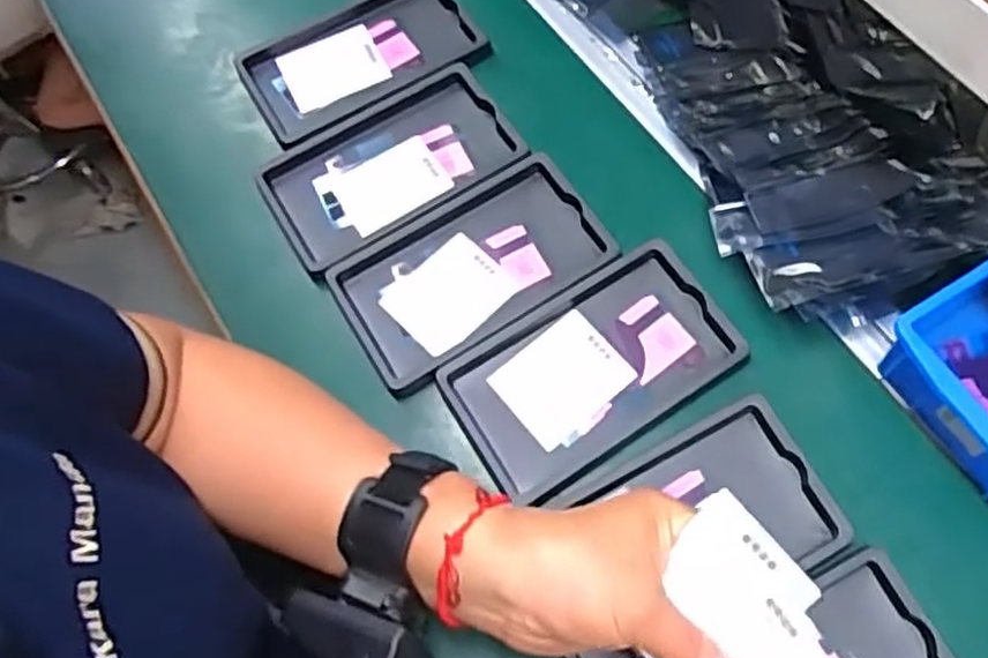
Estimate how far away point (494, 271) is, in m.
0.511
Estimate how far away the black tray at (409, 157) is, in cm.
55.3
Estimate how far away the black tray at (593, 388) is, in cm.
48.2
